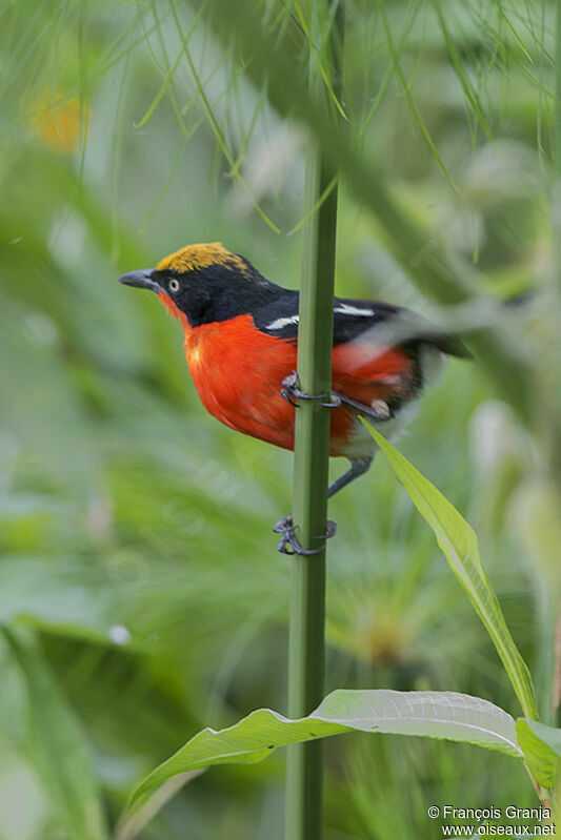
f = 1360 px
Distance of the leaf blade located at (341, 720) from the lens? (Unit: mm) Tell me briefly.

About 520 millimeters from the camera.

What's the camera depth reading for point (216, 335)? (Unit: mm) Tell me briefly.

Maybe 585 millimeters.

What's the as-the-crow-flies distance from the bird located at (267, 355) to the leaf blade located at (341, 720)? (Unit: mm) Tell me briefly.

158 millimeters or so.

i need the depth for the bird located at (267, 355)
(Unit: mm) Tell me briefly.

Maybe 582 millimeters.

Depth to point (227, 364), please. (Unit: mm) Tell me briefly.

Around 585 millimeters.

depth from camera for point (367, 703)
(Unit: mm) Tell me briefly.

Maybe 536 millimeters.

Does point (448, 532) sit beyond the 800 millimeters mark from the camera?

Nope.

